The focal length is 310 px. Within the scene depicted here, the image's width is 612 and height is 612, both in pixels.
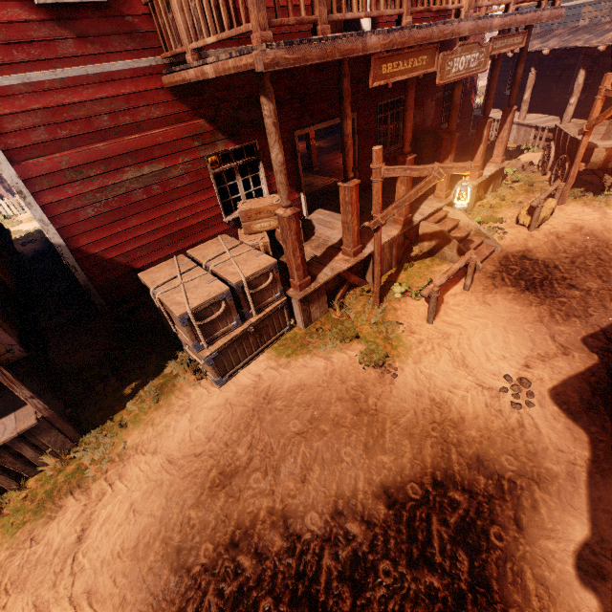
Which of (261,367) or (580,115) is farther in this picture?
(580,115)

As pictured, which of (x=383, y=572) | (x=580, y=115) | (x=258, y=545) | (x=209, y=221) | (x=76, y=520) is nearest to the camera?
(x=383, y=572)

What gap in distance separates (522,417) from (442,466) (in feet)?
5.08

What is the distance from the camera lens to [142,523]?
13.9 feet

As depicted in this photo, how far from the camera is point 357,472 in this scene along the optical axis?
14.4 feet

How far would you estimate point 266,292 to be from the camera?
604 cm

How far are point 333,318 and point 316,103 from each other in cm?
572

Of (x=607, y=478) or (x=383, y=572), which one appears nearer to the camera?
(x=383, y=572)

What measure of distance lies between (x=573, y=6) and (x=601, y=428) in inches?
731

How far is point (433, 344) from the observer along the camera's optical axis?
19.8 feet

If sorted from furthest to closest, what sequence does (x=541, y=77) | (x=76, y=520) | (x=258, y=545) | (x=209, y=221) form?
1. (x=541, y=77)
2. (x=209, y=221)
3. (x=76, y=520)
4. (x=258, y=545)

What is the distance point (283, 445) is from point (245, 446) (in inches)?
24.7

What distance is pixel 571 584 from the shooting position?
324cm

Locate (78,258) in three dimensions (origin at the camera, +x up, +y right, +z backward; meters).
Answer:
(0.91, -4.38, -5.91)

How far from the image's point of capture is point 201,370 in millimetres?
6062

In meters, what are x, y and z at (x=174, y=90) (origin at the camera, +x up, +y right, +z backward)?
(4.14, -2.52, -5.87)

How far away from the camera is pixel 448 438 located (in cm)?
459

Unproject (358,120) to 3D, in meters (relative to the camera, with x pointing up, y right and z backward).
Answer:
(5.60, 1.57, -9.22)

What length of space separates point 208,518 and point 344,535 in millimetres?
1845

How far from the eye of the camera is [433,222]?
830 cm

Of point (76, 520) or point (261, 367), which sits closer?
point (76, 520)

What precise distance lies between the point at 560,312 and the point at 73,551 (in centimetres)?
916

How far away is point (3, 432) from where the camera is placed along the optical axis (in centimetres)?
452
